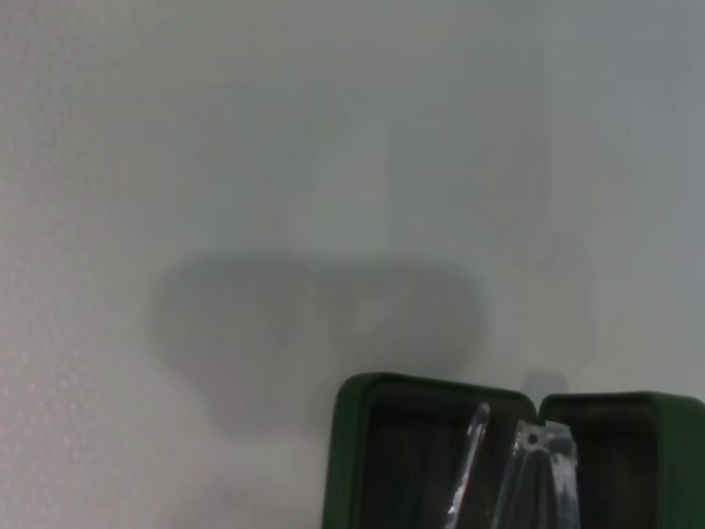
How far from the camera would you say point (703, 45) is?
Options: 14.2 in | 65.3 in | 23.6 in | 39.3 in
14.2 in
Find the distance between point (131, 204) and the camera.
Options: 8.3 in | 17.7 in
8.3 in
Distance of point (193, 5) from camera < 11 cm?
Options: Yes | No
No
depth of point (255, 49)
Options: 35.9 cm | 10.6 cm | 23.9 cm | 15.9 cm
23.9 cm
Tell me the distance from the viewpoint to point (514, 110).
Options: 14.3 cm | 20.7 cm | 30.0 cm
30.0 cm
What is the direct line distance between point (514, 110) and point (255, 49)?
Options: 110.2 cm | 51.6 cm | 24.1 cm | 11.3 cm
11.3 cm
